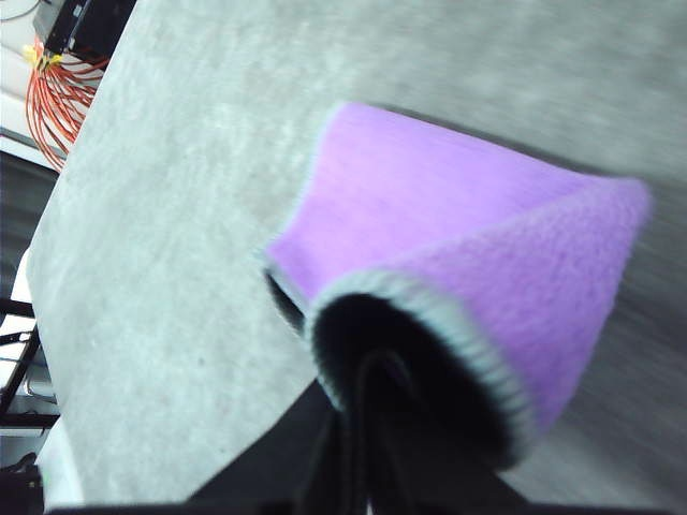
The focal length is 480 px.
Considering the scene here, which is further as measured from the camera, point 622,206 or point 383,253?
point 383,253

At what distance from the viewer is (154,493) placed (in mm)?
297

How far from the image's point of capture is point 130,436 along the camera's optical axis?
335mm

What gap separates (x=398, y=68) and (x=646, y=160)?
0.135m

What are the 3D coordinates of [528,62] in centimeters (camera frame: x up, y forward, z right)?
(7.8, 19.8, 7.1)

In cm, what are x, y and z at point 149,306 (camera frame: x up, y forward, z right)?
(-3.8, 36.9, -15.4)

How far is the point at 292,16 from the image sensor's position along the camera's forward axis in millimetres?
340

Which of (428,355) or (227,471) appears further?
(428,355)

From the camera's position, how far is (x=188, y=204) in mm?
371

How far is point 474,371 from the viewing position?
0.269ft

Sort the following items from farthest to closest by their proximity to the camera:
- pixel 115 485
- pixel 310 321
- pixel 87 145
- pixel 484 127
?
pixel 87 145
pixel 115 485
pixel 484 127
pixel 310 321

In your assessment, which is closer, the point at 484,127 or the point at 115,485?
the point at 484,127

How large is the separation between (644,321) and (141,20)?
631 mm

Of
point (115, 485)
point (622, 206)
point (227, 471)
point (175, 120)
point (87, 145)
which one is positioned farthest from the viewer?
point (87, 145)

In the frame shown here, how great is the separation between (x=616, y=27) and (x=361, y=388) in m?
0.164

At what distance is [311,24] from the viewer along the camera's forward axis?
320mm

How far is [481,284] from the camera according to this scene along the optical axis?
0.090 metres

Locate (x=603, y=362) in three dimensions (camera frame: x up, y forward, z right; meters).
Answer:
(-0.032, 0.147, 0.075)

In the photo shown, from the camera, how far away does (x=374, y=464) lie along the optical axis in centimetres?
9.5

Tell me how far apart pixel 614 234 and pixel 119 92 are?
58.0 centimetres

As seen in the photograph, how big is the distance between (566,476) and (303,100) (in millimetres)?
246

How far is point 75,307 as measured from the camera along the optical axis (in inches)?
18.63

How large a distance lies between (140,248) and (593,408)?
367 millimetres
